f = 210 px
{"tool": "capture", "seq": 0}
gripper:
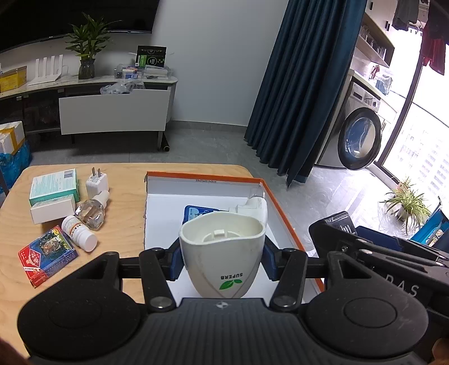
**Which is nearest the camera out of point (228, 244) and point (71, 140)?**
point (228, 244)

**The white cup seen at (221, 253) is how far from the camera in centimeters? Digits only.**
10.3

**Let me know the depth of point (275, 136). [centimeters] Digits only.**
134.8

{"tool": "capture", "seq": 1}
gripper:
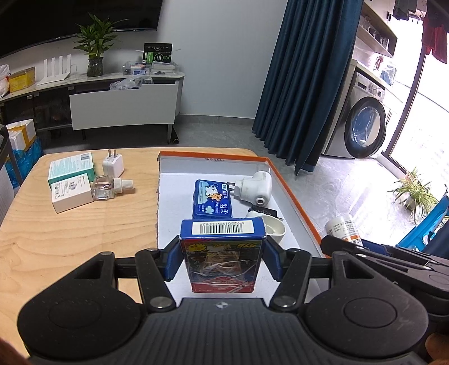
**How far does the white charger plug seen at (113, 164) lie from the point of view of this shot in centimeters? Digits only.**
34.4

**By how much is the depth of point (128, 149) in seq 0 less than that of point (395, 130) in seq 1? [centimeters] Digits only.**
66.4

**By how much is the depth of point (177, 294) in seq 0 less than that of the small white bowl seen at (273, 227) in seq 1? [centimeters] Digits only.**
4.0

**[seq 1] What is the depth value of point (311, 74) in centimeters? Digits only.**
106.0

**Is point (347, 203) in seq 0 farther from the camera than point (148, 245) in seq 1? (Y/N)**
Y

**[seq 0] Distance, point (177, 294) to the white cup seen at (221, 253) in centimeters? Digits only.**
18.1

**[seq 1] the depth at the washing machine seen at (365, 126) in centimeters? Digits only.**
137.2

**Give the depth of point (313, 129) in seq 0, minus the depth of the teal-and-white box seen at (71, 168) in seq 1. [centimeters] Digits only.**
74.5

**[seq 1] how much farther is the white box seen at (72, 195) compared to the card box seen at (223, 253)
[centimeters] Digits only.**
14.0

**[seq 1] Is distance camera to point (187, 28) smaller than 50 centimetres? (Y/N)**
N

